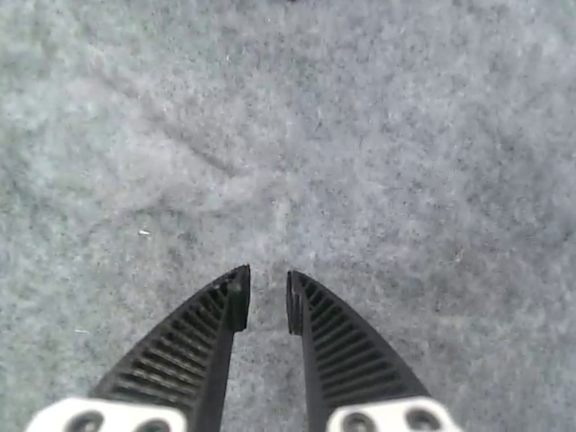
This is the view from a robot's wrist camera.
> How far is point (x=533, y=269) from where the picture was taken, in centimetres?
15.7 centimetres.
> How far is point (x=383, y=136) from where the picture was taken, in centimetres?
16.0 centimetres.
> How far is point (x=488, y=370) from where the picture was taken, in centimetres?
15.3 centimetres.
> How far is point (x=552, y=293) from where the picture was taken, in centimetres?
15.6 centimetres.
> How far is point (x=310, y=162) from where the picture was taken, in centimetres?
15.9 centimetres.
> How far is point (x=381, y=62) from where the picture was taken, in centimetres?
16.2 centimetres.
